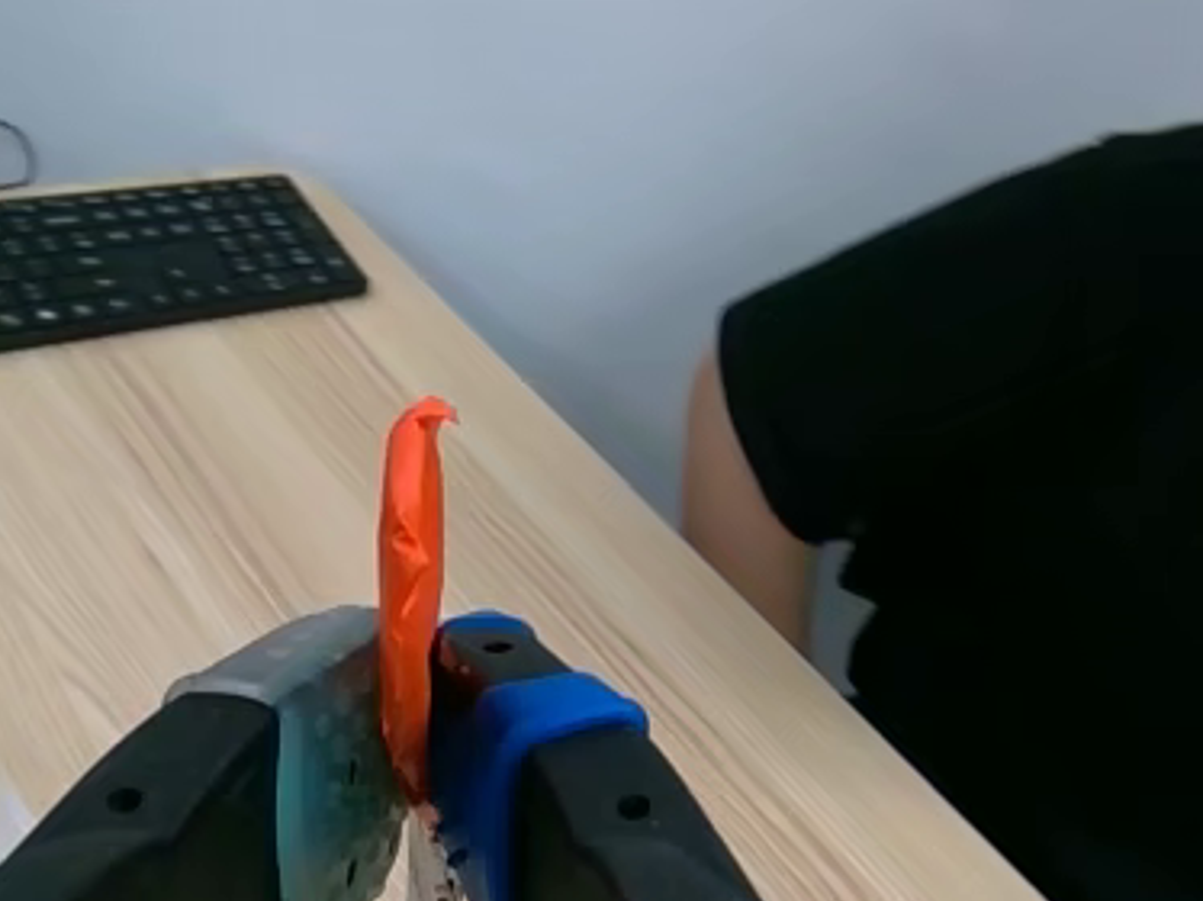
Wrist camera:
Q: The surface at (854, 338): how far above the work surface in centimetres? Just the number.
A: 11.4
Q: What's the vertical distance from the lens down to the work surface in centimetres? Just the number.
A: 40.8
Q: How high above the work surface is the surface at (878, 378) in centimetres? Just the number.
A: 10.7
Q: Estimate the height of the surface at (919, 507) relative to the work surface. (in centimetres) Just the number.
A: 4.5
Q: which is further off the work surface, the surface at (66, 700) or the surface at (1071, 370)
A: surface at (1071, 370)
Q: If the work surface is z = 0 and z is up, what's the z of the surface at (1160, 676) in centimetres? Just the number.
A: 6.2
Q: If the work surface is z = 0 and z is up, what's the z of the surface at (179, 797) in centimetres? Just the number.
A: 33.2
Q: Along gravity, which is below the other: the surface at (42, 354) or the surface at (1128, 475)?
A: surface at (42, 354)
